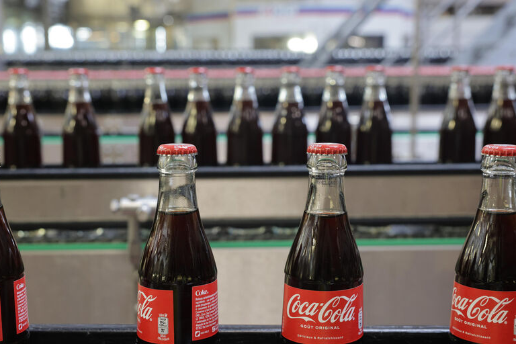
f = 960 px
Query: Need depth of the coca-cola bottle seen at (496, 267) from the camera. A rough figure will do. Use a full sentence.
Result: In camera coordinates, the coca-cola bottle seen at (496, 267) has a depth of 76 centimetres.
